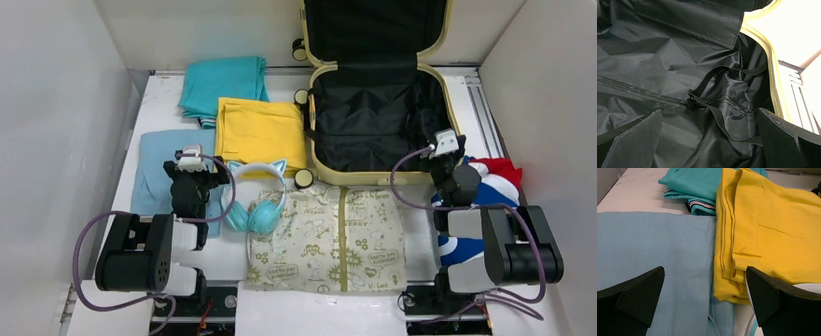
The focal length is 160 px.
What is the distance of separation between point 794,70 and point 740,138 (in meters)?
0.43

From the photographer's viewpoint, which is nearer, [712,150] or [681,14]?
[712,150]

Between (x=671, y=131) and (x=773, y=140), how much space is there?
0.573ft

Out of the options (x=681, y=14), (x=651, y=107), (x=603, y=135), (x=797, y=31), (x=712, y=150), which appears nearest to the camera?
(x=603, y=135)

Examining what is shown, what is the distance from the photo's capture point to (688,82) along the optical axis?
34.2 centimetres

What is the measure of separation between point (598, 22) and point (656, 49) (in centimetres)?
13.4

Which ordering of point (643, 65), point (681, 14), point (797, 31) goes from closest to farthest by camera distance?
1. point (643, 65)
2. point (681, 14)
3. point (797, 31)

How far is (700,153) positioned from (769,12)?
340 mm

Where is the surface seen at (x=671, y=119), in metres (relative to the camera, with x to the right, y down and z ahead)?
(-0.060, 0.056, 0.262)

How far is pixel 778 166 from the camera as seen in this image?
97mm

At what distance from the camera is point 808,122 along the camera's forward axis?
1.281 feet

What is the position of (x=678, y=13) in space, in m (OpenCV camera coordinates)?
(-0.070, -0.161, 0.384)

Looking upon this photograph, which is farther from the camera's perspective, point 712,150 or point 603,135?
point 712,150

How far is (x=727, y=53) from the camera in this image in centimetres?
40.3

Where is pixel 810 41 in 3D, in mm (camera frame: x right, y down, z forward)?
(314, -131, 495)

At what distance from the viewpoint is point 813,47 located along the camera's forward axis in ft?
1.66

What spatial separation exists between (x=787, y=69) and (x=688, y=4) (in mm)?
380

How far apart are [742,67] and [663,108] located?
0.20 metres

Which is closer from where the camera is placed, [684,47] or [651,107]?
[651,107]

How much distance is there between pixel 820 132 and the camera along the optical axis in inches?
15.15

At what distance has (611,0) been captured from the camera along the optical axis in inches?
14.71

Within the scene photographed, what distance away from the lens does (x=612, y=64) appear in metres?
0.31

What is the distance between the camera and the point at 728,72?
0.33 m
